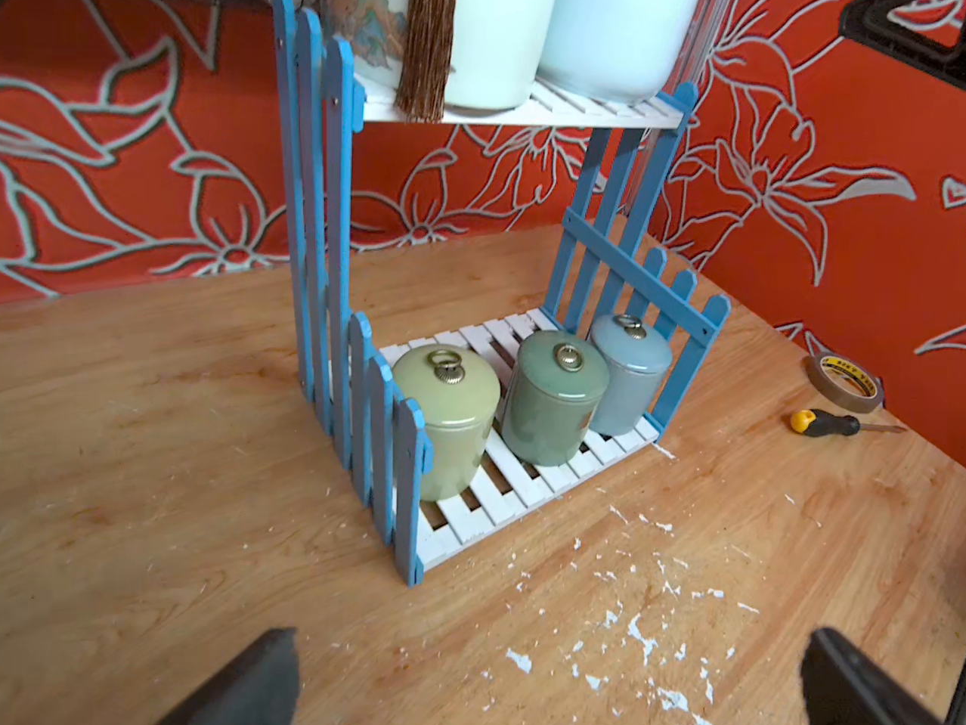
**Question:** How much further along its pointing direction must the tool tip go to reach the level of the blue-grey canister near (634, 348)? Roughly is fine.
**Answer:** 35cm

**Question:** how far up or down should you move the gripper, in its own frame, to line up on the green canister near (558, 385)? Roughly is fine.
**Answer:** down by 11cm

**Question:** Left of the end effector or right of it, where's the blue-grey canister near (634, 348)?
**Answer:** right

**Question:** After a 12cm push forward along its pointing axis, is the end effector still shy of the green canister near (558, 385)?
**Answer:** yes

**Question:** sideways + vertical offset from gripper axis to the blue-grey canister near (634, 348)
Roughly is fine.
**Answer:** right by 8cm / down by 11cm

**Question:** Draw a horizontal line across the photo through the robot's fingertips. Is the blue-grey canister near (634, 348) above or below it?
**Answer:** above

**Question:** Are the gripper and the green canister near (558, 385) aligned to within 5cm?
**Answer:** no

